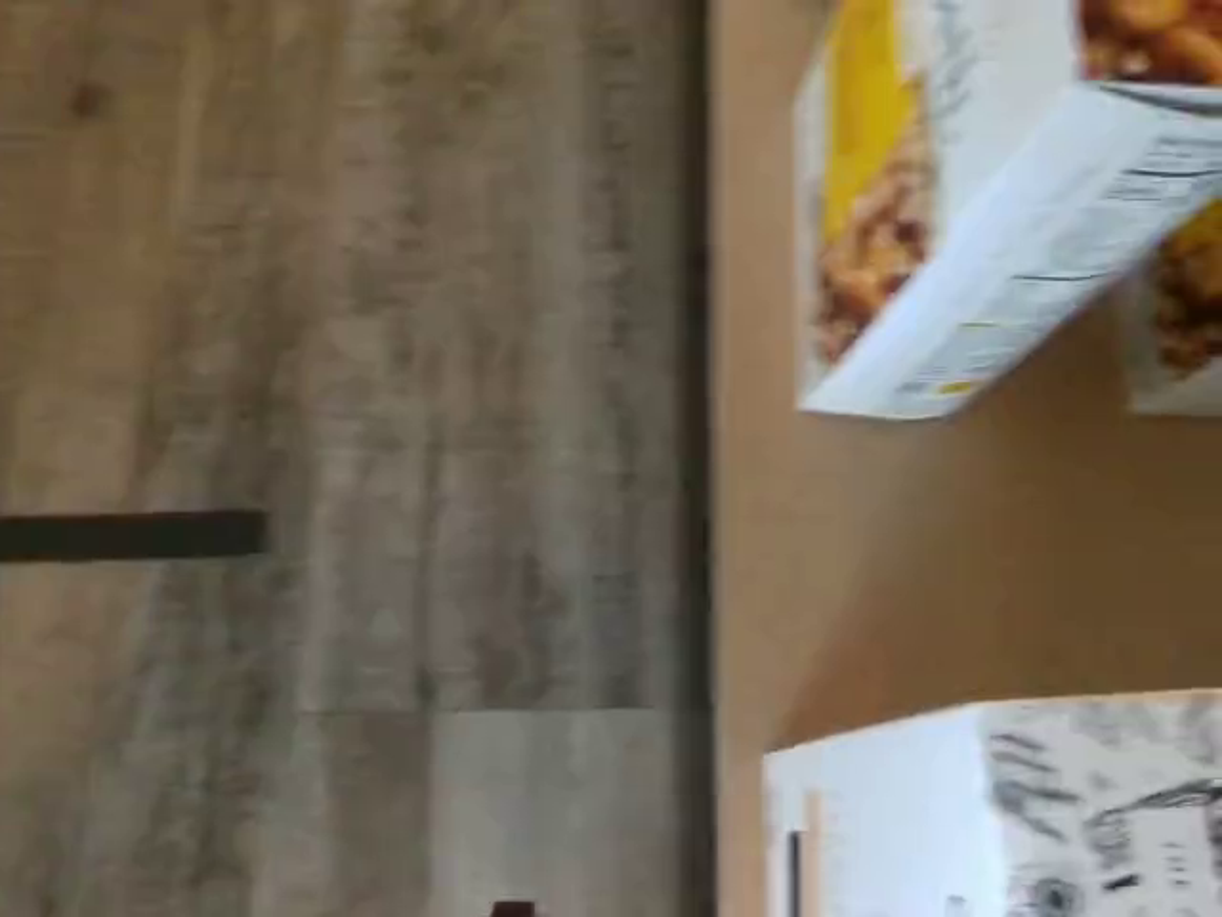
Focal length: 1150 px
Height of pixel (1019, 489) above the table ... 0 cm
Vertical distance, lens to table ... 39 cm
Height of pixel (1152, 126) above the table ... 19 cm
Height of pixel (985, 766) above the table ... 18 cm
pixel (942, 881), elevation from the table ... 16 cm
